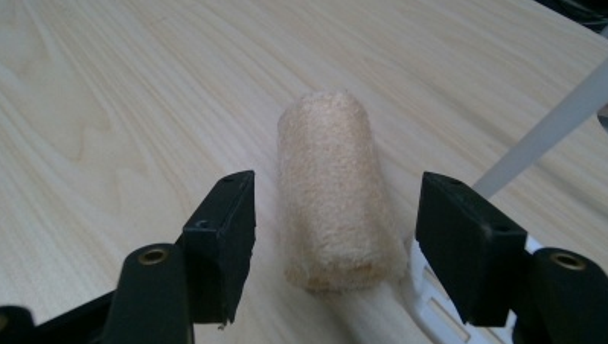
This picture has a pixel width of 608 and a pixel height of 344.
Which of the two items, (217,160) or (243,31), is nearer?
(217,160)

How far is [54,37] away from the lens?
22.0cm

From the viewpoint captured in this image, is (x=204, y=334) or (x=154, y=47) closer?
(x=204, y=334)

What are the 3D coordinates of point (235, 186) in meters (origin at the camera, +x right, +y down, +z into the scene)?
(-0.018, 0.004, 0.086)

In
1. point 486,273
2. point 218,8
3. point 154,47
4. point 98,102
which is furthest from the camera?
point 218,8

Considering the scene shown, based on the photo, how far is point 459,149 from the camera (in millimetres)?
199

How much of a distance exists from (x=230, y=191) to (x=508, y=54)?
258mm

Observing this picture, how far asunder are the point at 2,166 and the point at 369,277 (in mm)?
191

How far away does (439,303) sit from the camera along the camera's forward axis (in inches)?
5.94

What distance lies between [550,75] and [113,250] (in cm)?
30.4

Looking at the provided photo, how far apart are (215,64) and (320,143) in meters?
0.128

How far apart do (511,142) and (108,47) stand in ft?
0.881

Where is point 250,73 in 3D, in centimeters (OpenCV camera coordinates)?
(-3.5, -6.5, 21.8)

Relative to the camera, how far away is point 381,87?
0.221 m

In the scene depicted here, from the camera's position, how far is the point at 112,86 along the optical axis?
0.203 metres

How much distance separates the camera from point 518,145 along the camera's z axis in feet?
0.326

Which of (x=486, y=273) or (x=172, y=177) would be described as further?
(x=172, y=177)

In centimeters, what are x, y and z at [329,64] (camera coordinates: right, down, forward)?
(1.8, -7.4, 22.8)

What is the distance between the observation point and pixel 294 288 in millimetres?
151

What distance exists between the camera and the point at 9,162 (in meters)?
0.171

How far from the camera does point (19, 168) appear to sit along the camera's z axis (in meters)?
0.170

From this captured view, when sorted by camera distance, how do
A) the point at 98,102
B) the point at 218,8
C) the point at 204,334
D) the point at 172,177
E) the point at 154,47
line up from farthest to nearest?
the point at 218,8, the point at 154,47, the point at 98,102, the point at 172,177, the point at 204,334

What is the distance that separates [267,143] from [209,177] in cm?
3.8
